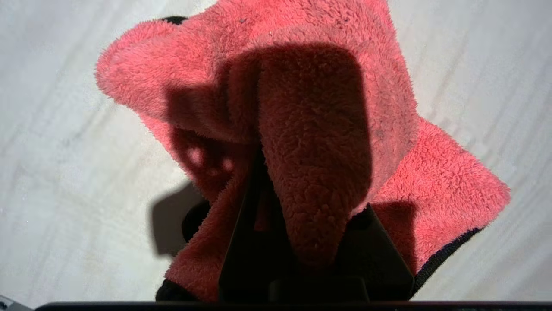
### How far does the camera sit from the point at <37, 114>, in centimeters?
about 12.9 cm

### The point at <37, 114> and the point at <49, 193>: distance, in centimeters?
about 3.9 cm

### Give me the depth of the point at <537, 186>. Use centimeters.
about 14.8 cm

### Are the camera and the point at <113, 181> separated by more than 6 cm? Reply YES or NO.
YES

### What is the distance between the camera and the point at <49, 193>, in centimeters?
about 13.5 cm

### Is the point at <529, 67> less than 20 cm from the camera? Reply YES or NO.
YES

### Give the 3D distance separating the point at <537, 186> and the point at <113, 181>. Use centimeters.
about 22.2 cm

### Say the depth of the point at <88, 229>. Use centimeters.
about 13.9 cm

